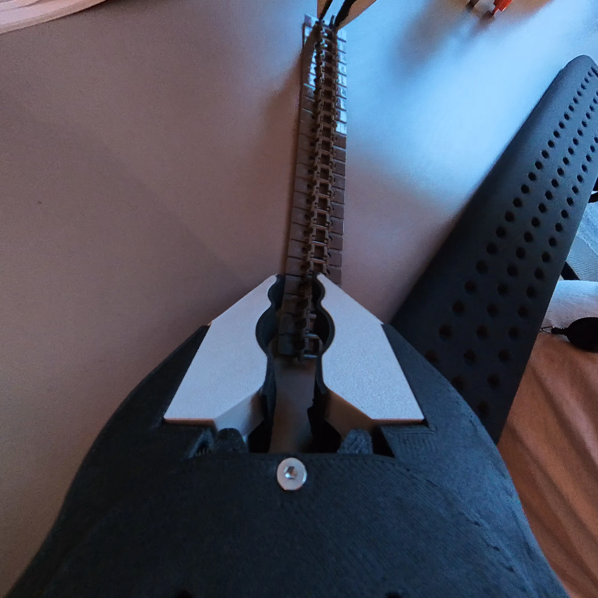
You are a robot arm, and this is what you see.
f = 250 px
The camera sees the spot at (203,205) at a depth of 0.151 metres.
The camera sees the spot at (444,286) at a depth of 0.172 metres.
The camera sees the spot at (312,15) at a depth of 0.216 metres.
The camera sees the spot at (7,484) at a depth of 0.101 metres.
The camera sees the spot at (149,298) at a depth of 0.132 metres.
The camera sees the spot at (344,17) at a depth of 0.200 metres.
